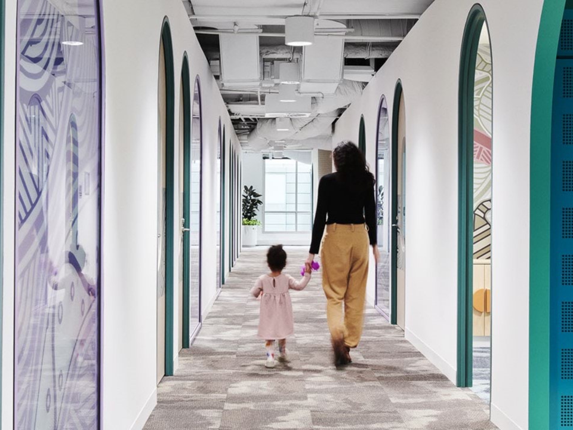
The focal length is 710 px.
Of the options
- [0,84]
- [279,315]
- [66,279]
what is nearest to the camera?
[0,84]

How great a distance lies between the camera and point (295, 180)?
22796mm

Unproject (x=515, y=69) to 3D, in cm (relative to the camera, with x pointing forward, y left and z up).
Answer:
(356, -113, 72)

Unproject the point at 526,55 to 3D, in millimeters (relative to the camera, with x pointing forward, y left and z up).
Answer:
(3407, -1132, 755)

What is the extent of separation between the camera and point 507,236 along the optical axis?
12.0ft

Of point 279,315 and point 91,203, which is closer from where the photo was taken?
point 91,203

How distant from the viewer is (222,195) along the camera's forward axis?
34.4 ft

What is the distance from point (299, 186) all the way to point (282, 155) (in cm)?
121

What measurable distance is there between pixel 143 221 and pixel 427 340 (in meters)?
2.80

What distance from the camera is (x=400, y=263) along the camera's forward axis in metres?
7.14

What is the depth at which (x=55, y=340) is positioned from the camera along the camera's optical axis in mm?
2136

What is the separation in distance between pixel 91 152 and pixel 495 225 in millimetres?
2282

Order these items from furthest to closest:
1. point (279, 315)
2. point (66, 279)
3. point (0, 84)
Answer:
point (279, 315)
point (66, 279)
point (0, 84)

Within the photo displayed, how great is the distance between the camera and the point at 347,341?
5209 millimetres

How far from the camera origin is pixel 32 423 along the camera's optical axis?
76.2 inches

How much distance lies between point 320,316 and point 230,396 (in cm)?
346

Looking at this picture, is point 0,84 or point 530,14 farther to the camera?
point 530,14

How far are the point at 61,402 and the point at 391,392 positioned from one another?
269cm

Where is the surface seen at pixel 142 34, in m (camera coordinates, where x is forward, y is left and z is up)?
(3.63, 0.75, 0.94)

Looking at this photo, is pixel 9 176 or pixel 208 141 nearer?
pixel 9 176

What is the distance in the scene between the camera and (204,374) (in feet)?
16.0

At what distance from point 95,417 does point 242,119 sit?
41.2ft

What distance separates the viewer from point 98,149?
2683 millimetres
